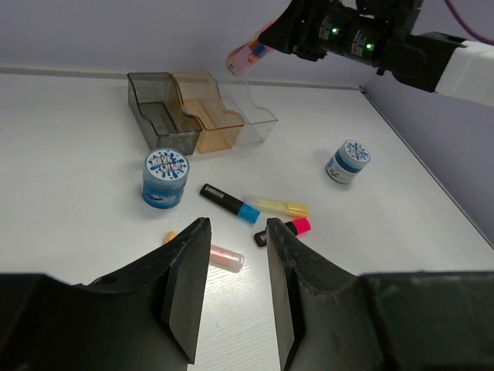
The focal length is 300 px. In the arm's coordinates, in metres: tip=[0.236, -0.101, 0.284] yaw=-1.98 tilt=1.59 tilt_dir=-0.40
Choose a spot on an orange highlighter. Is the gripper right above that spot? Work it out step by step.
Orange highlighter: pixel (230, 260)
Going straight down, the gripper lands at: (168, 348)
Offset right in the image ≈ 0.068 m
Offset up in the image ≈ 0.118 m
Image right, in the arm's axes = (cos(yaw), sin(yaw)) = (cos(-1.98), sin(-1.98)) = (-0.398, -0.917)
Image up, in the arm's axes = (-sin(yaw), cos(yaw)) = (0.917, -0.398)
Move = offset right × image right + offset up × image up = 0.068 × (-0.398, -0.917) + 0.118 × (0.917, -0.398) = (0.081, -0.109) m
Goal = tip + move = (0.236, -0.101) + (0.081, -0.109) = (0.317, -0.210) m
Length of the move = √(0.081² + (-0.109)²) = 0.136 m
Lined up (within 0.02 m)? 0.136 ≥ 0.02, so no
